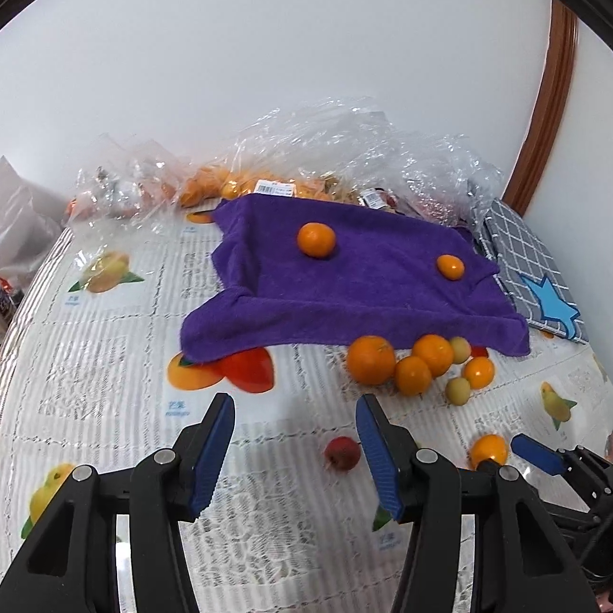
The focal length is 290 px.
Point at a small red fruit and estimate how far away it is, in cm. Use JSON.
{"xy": [343, 451], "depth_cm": 17.4}
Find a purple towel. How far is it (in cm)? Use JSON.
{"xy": [380, 282], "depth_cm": 32.1}
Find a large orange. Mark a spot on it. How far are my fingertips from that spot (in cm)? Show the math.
Where the fingertips would meet: pixel (295, 401), depth ≈ 13.1 cm
Large orange: pixel (370, 361), depth ≈ 21.7 cm
Forward = object depth - fingertip depth = 21.7 - 13.1 = 8.6 cm
Right of the fingertips ≈ 5.7 cm
Down from the fingertips ≈ -0.7 cm
Straight-line distance = √(forward² + right² + down²) = √(8.6² + 5.7² + (-0.7)²) = 10.3 cm
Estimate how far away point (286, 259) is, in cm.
32.2
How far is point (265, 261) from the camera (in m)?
0.313
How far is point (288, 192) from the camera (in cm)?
39.8
